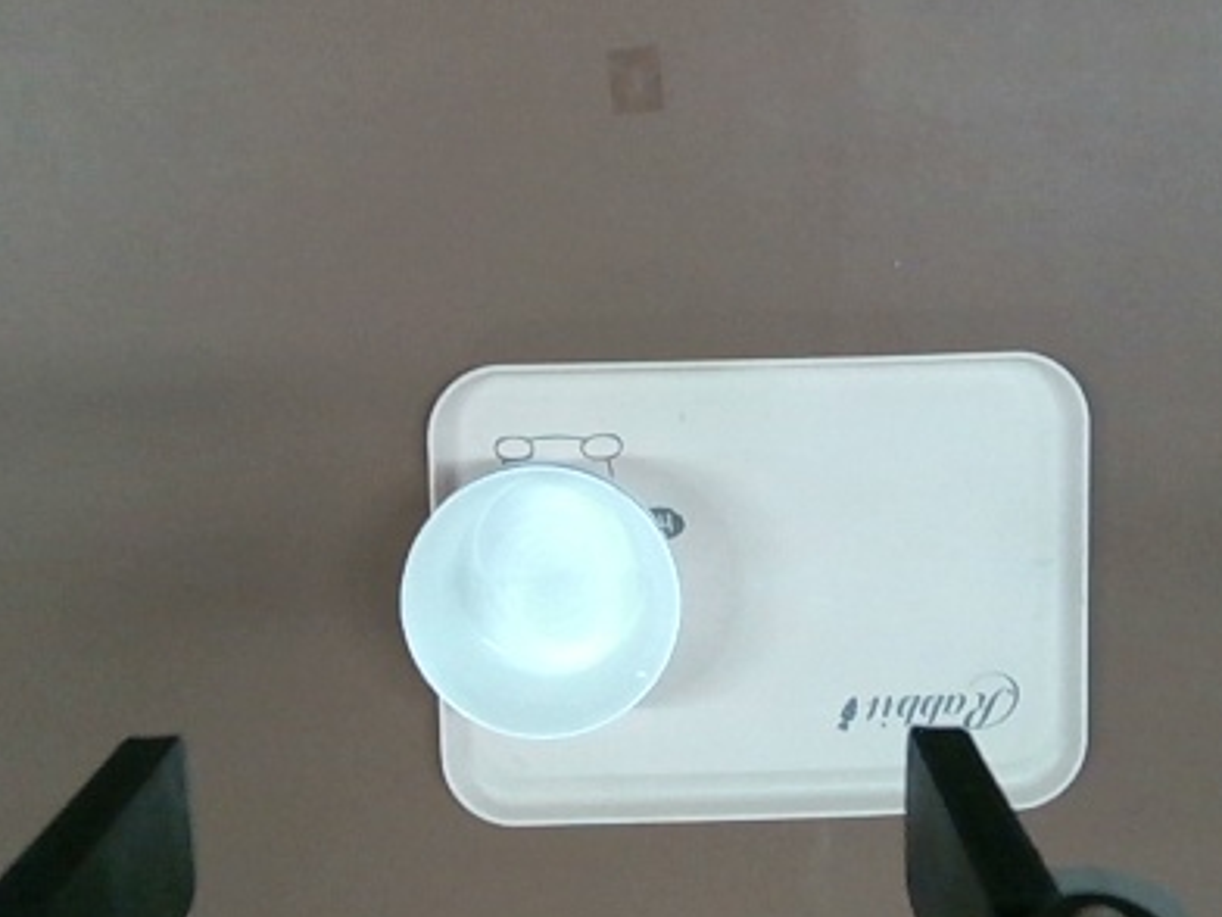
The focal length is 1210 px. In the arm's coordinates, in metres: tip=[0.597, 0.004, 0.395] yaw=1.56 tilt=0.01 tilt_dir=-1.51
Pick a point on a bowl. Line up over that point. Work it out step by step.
Bowl: pixel (543, 606)
Spot straight below the gripper: (616, 354)
Gap right in the picture: about -0.035 m
Gap up in the picture: about -0.114 m
Picture right, in the arm's axes = (cos(yaw), sin(yaw)) = (cos(1.56), sin(1.56)) = (0.011, 1.000)
Picture up, in the arm's axes = (-sin(yaw), cos(yaw)) = (-1.000, 0.011)
Move = gap right * picture right + gap up * picture up = -0.035 * (0.011, 1.000) + (-0.114) * (-1.000, 0.011) = (0.114, -0.036) m
New position = tip + move = (0.597, 0.004) + (0.114, -0.036) = (0.711, -0.032) m
Length of the move = sqrt(0.114^2 + (-0.036)^2) = 0.120 m
Lined up already (within 0.02 m)? 0.120 >= 0.02, so no
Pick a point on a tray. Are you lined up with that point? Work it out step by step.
Tray: pixel (871, 569)
Spot straight below the gripper: (616, 354)
Gap right in the picture: about 0.119 m
Gap up in the picture: about -0.104 m
Picture right, in the arm's axes = (cos(yaw), sin(yaw)) = (cos(1.56), sin(1.56)) = (0.011, 1.000)
Picture up, in the arm's axes = (-sin(yaw), cos(yaw)) = (-1.000, 0.011)
Move = gap right * picture right + gap up * picture up = 0.119 * (0.011, 1.000) + (-0.104) * (-1.000, 0.011) = (0.105, 0.118) m
New position = tip + move = (0.597, 0.004) + (0.105, 0.118) = (0.702, 0.122) m
Length of the move = sqrt(0.105^2 + 0.118^2) = 0.158 m
Lined up (within 0.02 m)? 0.158 >= 0.02, so no
